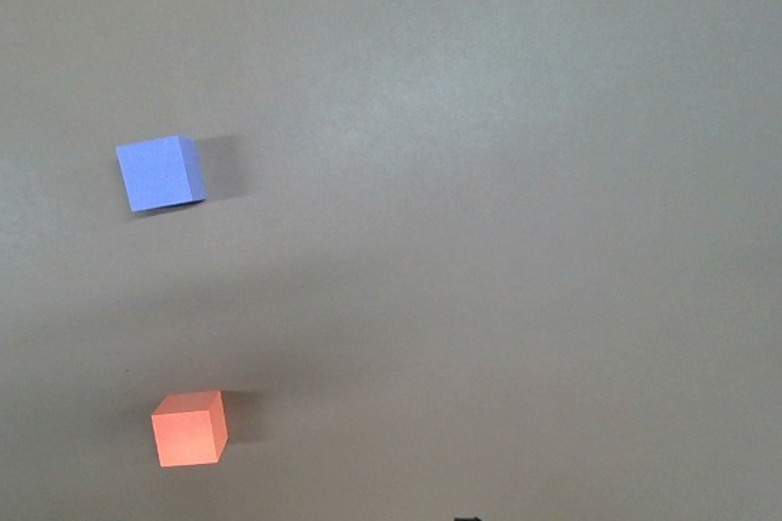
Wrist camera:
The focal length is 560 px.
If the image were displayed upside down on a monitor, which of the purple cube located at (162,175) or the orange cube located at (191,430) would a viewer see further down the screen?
the purple cube
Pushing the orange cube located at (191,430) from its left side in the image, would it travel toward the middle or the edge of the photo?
the middle
